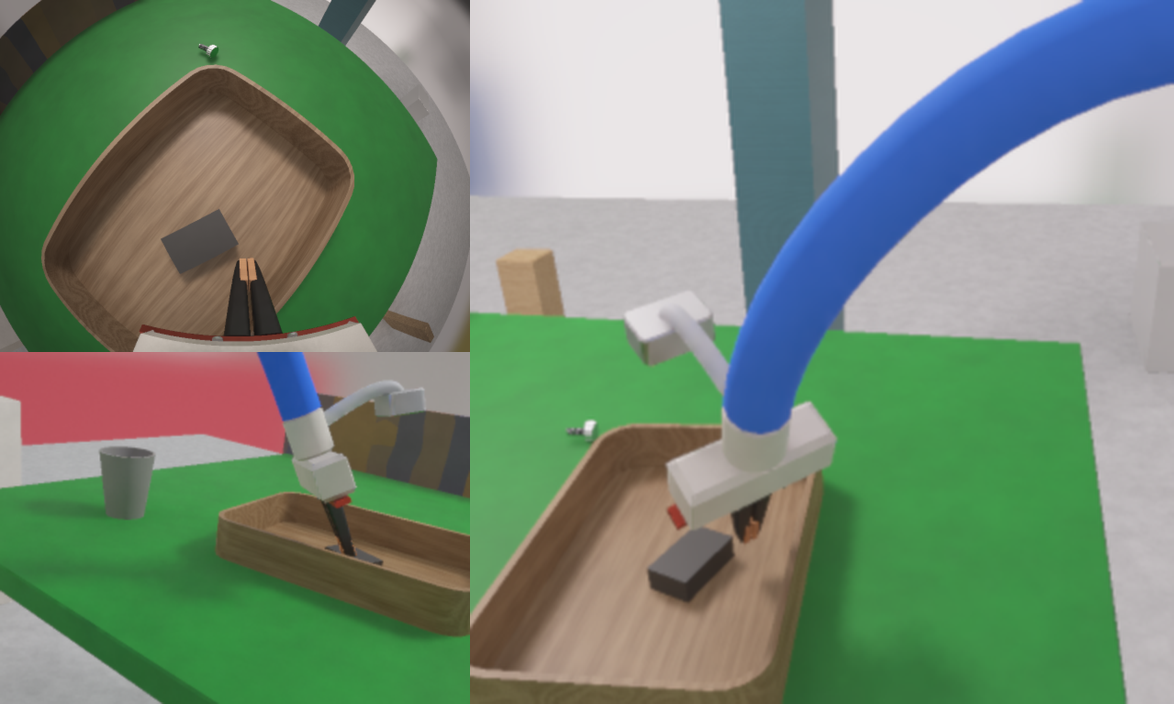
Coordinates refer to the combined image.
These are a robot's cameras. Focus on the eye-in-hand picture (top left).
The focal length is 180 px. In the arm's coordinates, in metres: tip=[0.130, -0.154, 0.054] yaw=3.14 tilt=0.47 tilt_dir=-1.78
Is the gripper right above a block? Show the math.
Block: at (199, 241)
Spot straight below the gripper: (241, 257)
Gap right in the image ≈ -0.037 m
Gap up in the image ≈ 0.018 m
Image right, in the arm's axes = (cos(yaw), sin(yaw)) = (cos(3.14), sin(3.14)) = (-1.000, 0.002)
Image up, in the arm's axes = (-sin(yaw), cos(yaw)) = (-0.002, -1.000)
Move = gap right * image right + gap up * image up = -0.037 * (-1.000, 0.002) + 0.018 * (-0.002, -1.000) = (0.037, -0.018) m
New position = tip + move = (0.130, -0.154) + (0.037, -0.018) = (0.167, -0.172) m
Length of the move = sqrt(0.037^2 + (-0.018)^2) = 0.041 m
Lined up (within 0.02 m)? 0.041 >= 0.02, so no
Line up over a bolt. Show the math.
Bolt: at (210, 50)
Spot straight below the gripper: (241, 257)
Gap right in the image ≈ -0.042 m
Gap up in the image ≈ 0.253 m
Image right, in the arm's axes = (cos(yaw), sin(yaw)) = (cos(3.14), sin(3.14)) = (-1.000, 0.002)
Image up, in the arm's axes = (-sin(yaw), cos(yaw)) = (-0.002, -1.000)
Move = gap right * image right + gap up * image up = -0.042 * (-1.000, 0.002) + 0.253 * (-0.002, -1.000) = (0.041, -0.253) m
New position = tip + move = (0.130, -0.154) + (0.041, -0.253) = (0.171, -0.407) m
Length of the move = sqrt(0.041^2 + (-0.253)^2) = 0.256 m
Lined up before moving (within 0.02 m)? 0.256 >= 0.02, so no
